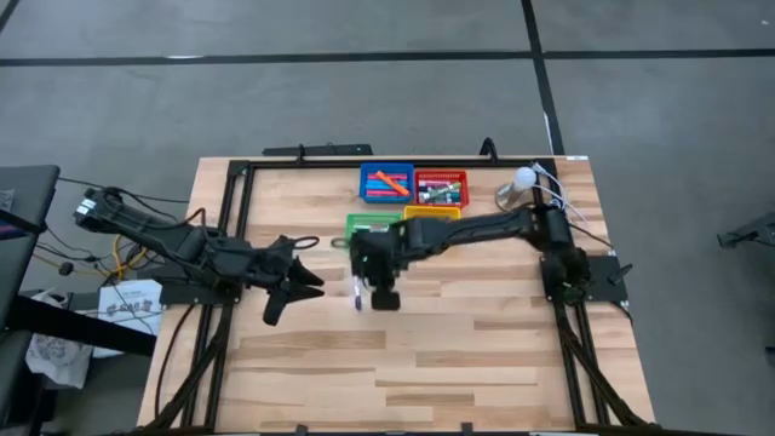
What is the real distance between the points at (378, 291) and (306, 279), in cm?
14.9
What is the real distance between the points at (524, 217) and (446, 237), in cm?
14.0
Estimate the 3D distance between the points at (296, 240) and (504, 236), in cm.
40.9
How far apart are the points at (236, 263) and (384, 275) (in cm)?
31.3
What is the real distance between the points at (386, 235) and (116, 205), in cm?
49.8
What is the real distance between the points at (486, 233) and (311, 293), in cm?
34.7
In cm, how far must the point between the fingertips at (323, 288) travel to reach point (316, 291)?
2.4
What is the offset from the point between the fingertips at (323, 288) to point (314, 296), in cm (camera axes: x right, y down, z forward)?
-1.6, 1.1, -1.8
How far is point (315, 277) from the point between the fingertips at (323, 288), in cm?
2.8
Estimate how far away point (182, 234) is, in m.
0.688
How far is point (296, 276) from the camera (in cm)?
76.9
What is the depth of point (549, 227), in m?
0.705
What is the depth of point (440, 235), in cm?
69.6
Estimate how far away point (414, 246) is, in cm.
69.4
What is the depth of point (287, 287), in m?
0.708
